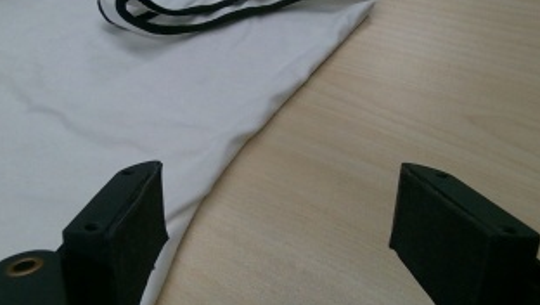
pixel (414, 214) depth from viewpoint (inches): 3.6
pixel (258, 155) depth (inches): 7.6
foreground pick, pixel (430, 73) vs pixel (189, 148): pixel (189, 148)
measured depth of pixel (45, 215) (inches): 6.8
pixel (246, 139) z distance from camera (inches): 7.9
camera range to pixel (122, 37) (inches): 10.3
est. distance pixel (430, 73) to pixel (122, 37) (inches): 8.0
